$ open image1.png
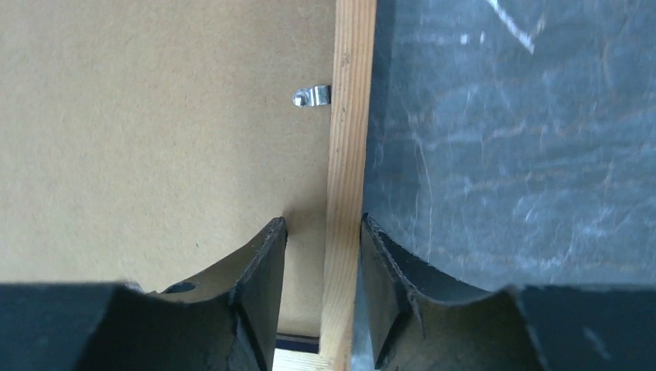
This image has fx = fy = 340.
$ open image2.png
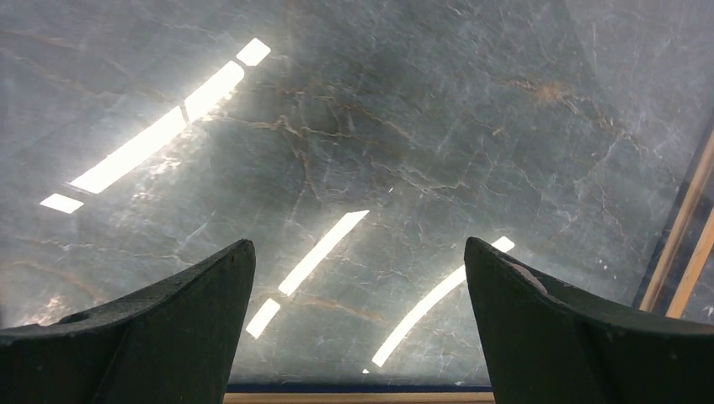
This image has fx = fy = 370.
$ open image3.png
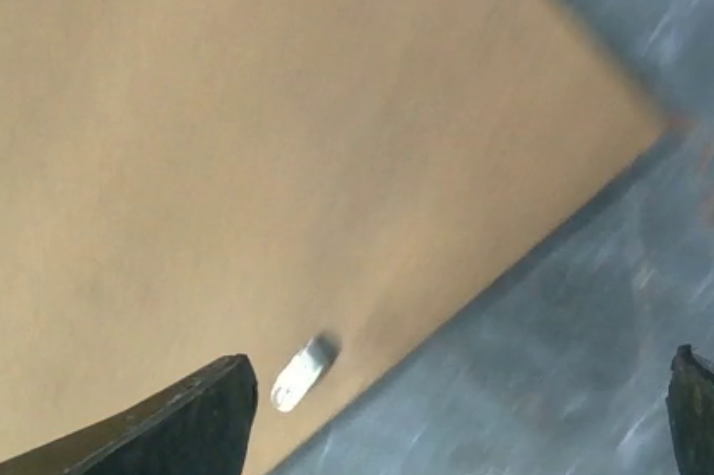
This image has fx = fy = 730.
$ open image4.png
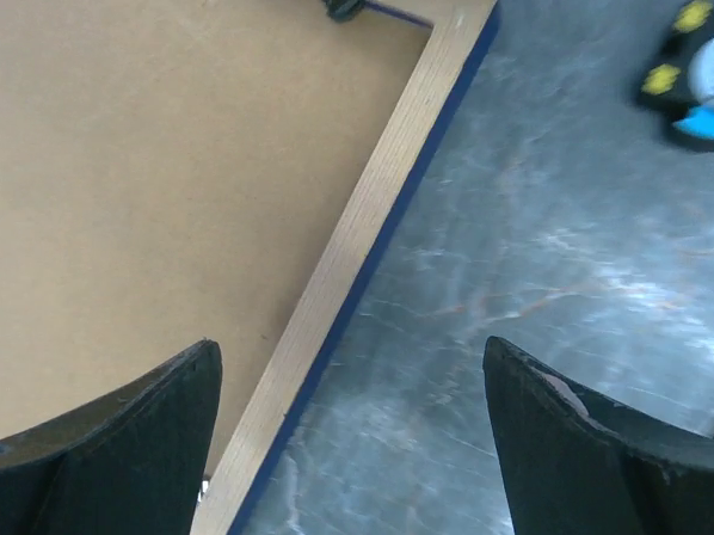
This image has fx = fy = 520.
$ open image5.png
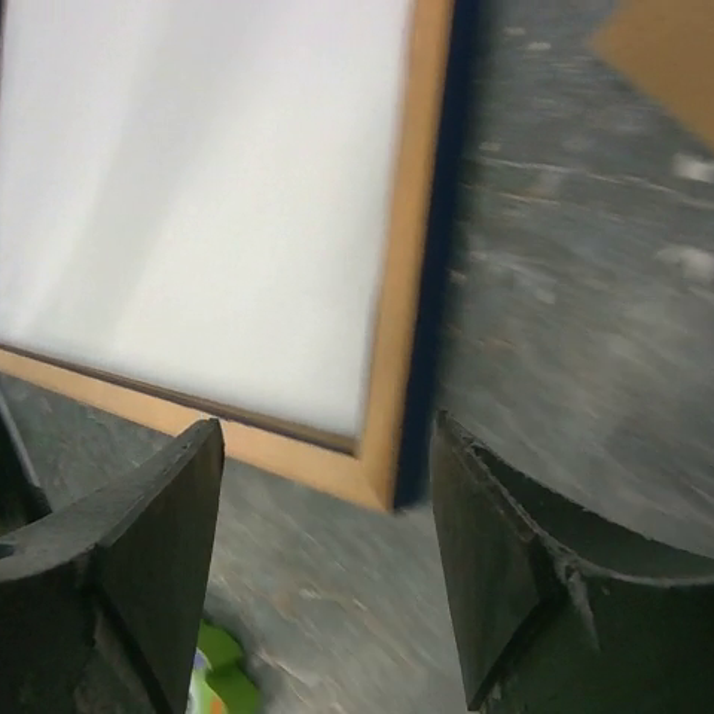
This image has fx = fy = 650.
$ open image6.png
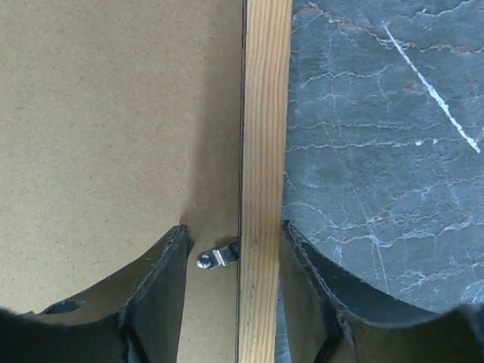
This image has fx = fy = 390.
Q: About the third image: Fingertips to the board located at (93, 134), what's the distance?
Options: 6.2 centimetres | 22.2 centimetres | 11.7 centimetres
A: 11.7 centimetres
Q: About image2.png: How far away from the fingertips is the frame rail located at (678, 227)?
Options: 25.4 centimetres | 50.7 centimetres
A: 25.4 centimetres
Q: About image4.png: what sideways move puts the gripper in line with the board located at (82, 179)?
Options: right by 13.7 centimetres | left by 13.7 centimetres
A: left by 13.7 centimetres
